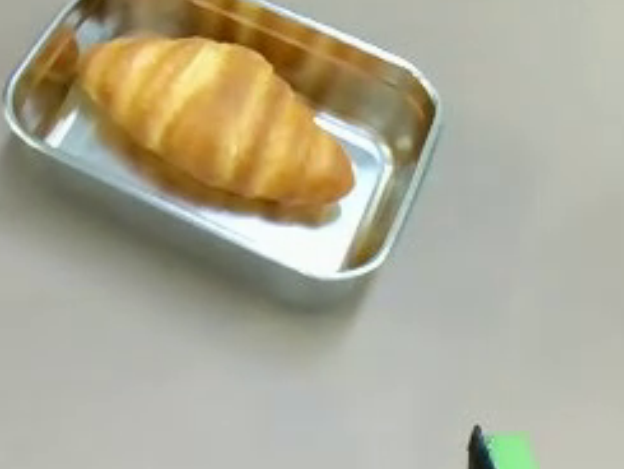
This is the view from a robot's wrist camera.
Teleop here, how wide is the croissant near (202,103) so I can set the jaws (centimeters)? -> 6.9 cm
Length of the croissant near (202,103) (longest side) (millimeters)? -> 135 mm
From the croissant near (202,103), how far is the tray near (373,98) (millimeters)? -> 88 mm
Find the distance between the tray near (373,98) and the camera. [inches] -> 17.8 in
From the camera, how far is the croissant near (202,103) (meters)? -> 0.428 m
